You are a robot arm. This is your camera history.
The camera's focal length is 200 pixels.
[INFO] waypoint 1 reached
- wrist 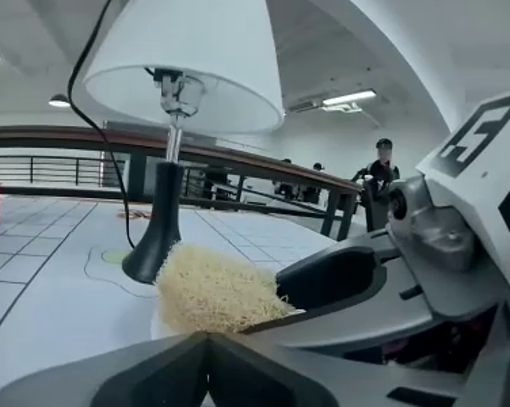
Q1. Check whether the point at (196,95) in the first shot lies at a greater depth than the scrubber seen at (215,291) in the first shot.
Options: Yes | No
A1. Yes

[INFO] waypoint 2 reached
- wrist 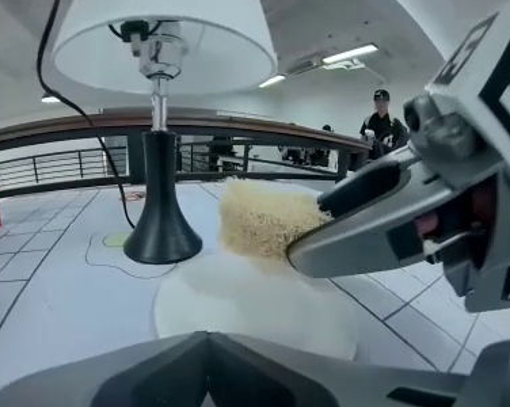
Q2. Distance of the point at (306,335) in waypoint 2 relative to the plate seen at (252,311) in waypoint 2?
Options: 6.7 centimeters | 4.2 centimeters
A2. 4.2 centimeters

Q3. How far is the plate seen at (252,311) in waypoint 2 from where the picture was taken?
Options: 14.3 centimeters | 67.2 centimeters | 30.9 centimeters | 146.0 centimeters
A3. 14.3 centimeters

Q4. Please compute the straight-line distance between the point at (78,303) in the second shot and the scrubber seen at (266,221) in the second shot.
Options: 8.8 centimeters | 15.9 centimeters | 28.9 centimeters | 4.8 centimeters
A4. 15.9 centimeters

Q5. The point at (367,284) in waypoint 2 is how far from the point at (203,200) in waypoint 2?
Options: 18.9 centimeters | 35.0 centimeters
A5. 35.0 centimeters

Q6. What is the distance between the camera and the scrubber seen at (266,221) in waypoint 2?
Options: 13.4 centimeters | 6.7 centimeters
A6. 13.4 centimeters

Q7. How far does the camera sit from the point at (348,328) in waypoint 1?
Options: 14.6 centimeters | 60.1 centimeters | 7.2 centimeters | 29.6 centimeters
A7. 7.2 centimeters

